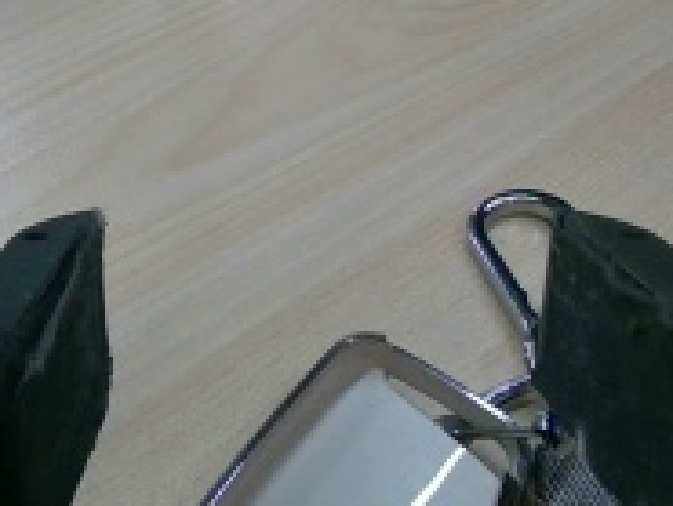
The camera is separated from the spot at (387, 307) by 15.3 cm.
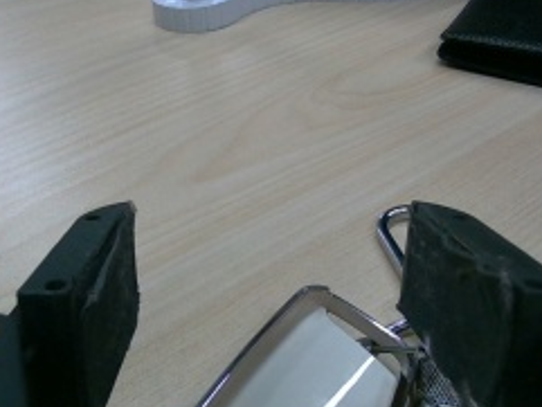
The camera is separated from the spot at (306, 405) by 11.1 cm.
